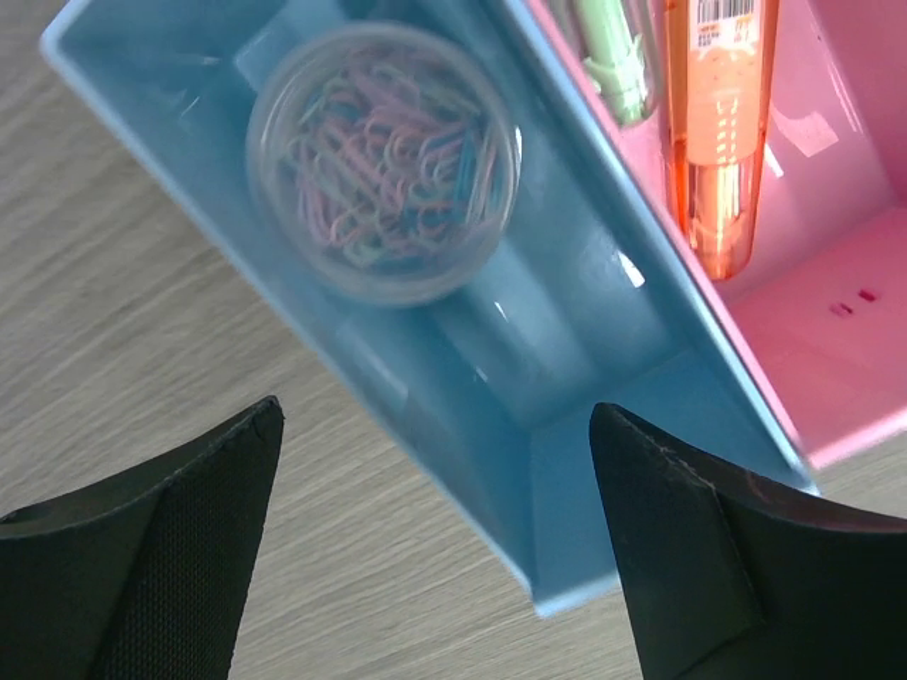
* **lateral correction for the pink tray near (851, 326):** right
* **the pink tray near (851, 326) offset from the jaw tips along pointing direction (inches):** 0.5
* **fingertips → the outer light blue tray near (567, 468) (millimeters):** 57
